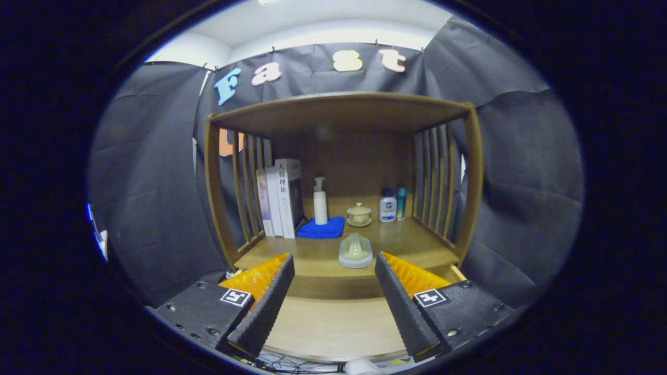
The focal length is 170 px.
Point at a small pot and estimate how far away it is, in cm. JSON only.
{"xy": [357, 212], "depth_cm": 54.2}
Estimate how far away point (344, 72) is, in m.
0.78
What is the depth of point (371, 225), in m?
0.56
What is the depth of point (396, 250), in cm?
38.2
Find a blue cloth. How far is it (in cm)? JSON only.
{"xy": [330, 230], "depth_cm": 49.7}
